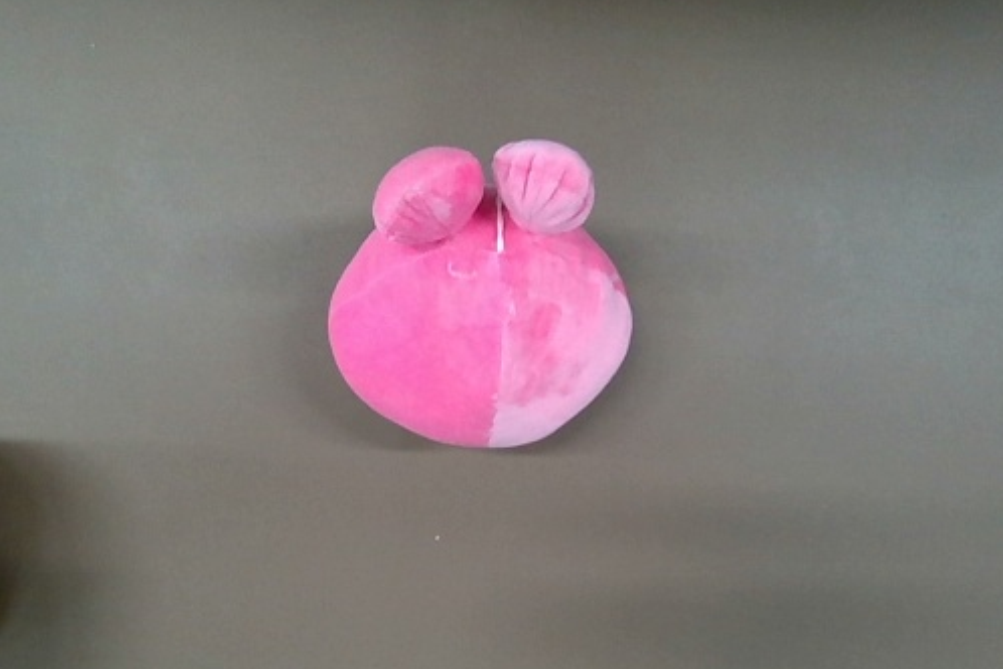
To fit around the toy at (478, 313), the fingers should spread 17.6 cm.
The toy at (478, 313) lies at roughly 42.1 cm from the camera.
